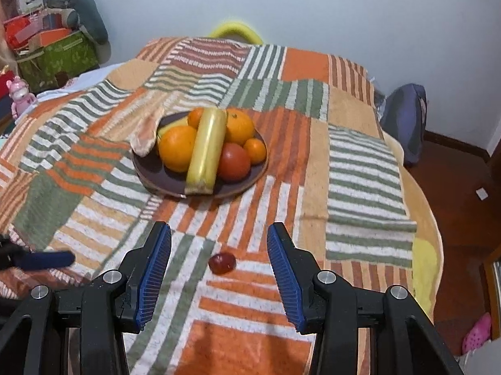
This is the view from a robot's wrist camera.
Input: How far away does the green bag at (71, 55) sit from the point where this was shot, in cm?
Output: Looks like 131.7 centimetres.
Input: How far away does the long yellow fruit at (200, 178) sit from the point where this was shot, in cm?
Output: Looks like 27.4 centimetres.
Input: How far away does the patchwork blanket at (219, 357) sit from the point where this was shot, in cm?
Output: Looks like 17.5 centimetres.
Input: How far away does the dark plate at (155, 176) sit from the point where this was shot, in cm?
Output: Looks like 32.3 centimetres.
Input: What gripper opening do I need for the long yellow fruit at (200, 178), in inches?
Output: 1.2 inches
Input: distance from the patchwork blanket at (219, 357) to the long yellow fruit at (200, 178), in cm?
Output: I get 18.4 centimetres.
